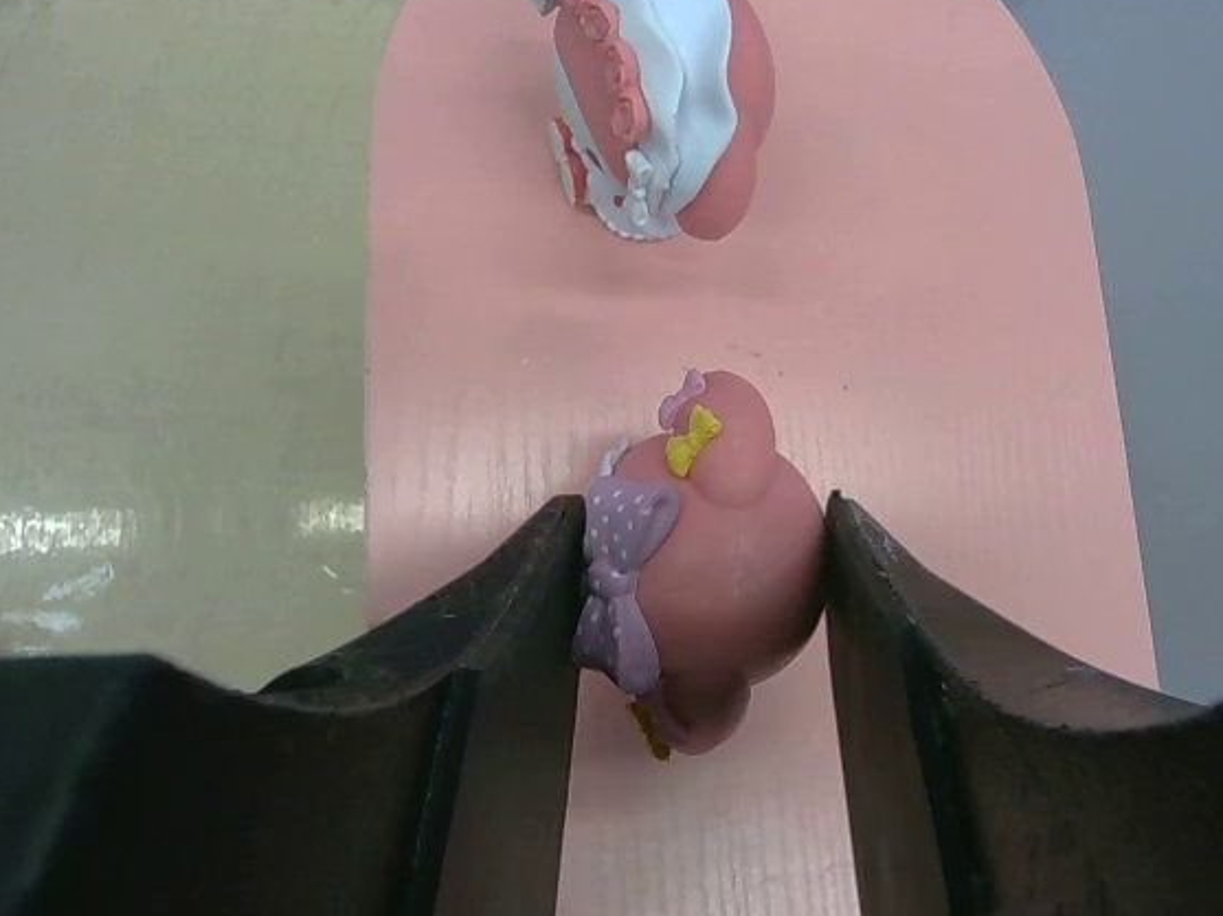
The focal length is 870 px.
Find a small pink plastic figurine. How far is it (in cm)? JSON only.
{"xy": [664, 64], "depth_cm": 13.3}
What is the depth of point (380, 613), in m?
0.16
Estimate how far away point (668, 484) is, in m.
0.13
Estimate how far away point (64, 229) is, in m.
0.47
